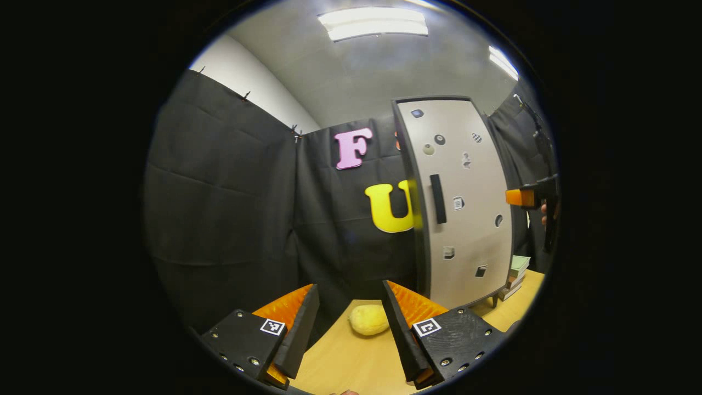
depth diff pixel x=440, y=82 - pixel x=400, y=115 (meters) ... 1.326
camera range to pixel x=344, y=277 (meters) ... 1.062
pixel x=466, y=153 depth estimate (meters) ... 0.516
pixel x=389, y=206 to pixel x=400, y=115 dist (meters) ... 0.626
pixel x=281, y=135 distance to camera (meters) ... 1.470
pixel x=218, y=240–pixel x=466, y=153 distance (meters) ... 1.224
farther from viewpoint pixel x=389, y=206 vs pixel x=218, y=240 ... pixel x=389, y=206
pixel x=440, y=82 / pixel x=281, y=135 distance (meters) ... 2.647
